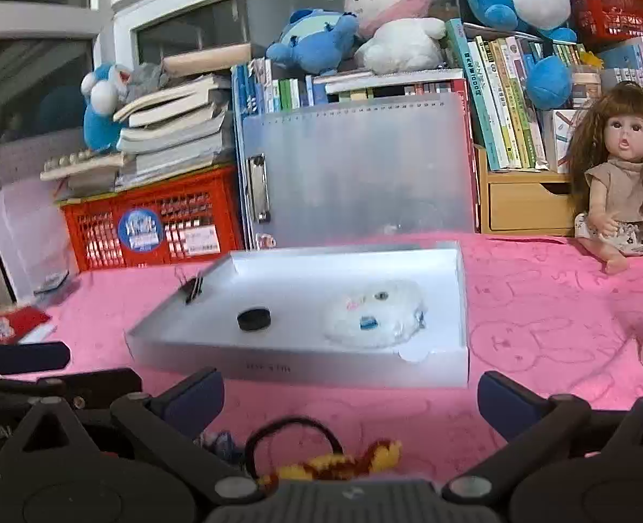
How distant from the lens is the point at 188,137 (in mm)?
561

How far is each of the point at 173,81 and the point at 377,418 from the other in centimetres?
58.7

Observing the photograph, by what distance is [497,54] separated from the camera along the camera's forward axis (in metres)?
0.52

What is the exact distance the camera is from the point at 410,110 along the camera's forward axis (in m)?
0.52

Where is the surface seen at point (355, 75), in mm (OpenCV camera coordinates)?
(45, -273, 546)

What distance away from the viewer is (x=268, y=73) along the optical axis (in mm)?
540

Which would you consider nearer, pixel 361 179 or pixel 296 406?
pixel 296 406

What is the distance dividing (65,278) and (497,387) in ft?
2.29

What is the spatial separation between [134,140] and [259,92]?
219mm

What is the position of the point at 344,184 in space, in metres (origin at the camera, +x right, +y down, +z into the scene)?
(0.031, -0.108, 0.559)

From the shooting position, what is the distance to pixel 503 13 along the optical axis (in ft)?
1.53

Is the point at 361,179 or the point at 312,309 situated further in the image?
the point at 361,179

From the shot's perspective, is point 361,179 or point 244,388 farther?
point 361,179

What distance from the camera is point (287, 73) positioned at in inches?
22.91

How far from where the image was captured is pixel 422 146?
523 millimetres

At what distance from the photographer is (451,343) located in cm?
30.6

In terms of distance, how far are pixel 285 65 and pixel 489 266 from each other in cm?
42.3

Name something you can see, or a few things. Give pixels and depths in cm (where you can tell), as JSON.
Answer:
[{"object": "doll", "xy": [629, 185], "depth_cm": 39.5}, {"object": "black hair tie", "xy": [295, 434]}, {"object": "shallow white tray", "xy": [300, 366], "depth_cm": 28.3}, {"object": "black binder clip", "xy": [192, 288], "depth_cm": 43.8}, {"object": "black round cap", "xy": [254, 319], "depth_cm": 38.4}, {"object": "yellow-red fuzzy scrunchie", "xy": [349, 463], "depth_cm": 19.5}]
